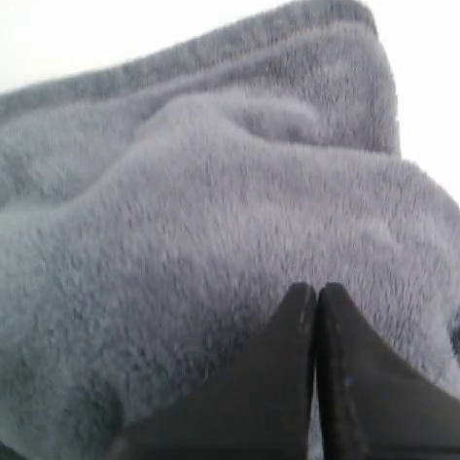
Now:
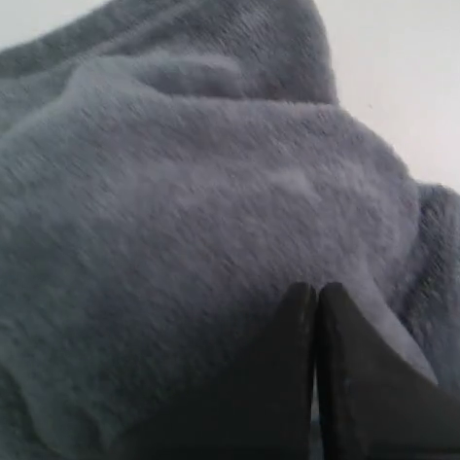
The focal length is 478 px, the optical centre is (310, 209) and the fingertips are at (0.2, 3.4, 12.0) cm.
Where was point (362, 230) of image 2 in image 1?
[438, 280]
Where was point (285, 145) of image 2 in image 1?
[366, 193]
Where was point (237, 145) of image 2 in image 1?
[325, 191]
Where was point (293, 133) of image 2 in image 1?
[372, 183]
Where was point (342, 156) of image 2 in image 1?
[417, 208]
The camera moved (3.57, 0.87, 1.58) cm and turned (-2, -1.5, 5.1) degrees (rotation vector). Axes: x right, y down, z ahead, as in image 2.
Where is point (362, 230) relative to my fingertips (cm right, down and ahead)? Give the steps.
Same point in image 1: (438, 280)
Lens distortion: small
Without the rotation = (438, 280) rotated by (2, 1.5, -5.1) degrees = (456, 251)
Disparity in x = 456 − 362 = 94 px
Pixels from centre = 456 − 310 = 146 px
Depth = (focal length × move right − pixels from centre × move ahead) / disparity = (478 × 3.57 − 146 × 1.58) / 94 = (1706.46 − 230.68) / 94 = 1475.78 / 94 = 15.7 cm
Right of the camera = (x − centre x) × depth / focal length = (362 − 310) × 15.7 / 478 = 1.7 cm
Down from the camera = (y − centre y) × depth / focal length = (230 − 209) × 15.7 / 478 = 0.7 cm
Offset = (right, down, depth) − fingertips = (1.7, 0.7, 15.7) − (0.2, 3.4, 12.0) = (1.5, -2.7, 3.7) cm
Between the fingers? no
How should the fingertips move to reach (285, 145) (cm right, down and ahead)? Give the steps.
Same point in image 1: (366, 193)
Lens distortion: small
Without the rotation = (366, 193) rotated by (2, 1.5, -5.1) degrees = (376, 171)
Disparity in x = 376 − 285 = 91 px
Pixels from centre = 376 − 310 = 66 px
Depth = (focal length × move right − pixels from centre × move ahead) / disparity = (478 × 3.57 − 66 × 1.58) / 91 = (1706.46 − 104.28) / 91 = 1602.18 / 91 = 17.6 cm
Right of the camera = (x − centre x) × depth / focal length = (285 − 310) × 17.6 / 478 = -0.9 cm
Down from the camera = (y − centre y) × depth / focal length = (145 − 209) × 17.6 / 478 = -2.4 cm
Offset = (right, down, depth) − fingertips = (-0.9, -2.4, 17.6) − (0.2, 3.4, 12.0) = (-1.1, -5.8, 5.6) cm
Between the fingers? no
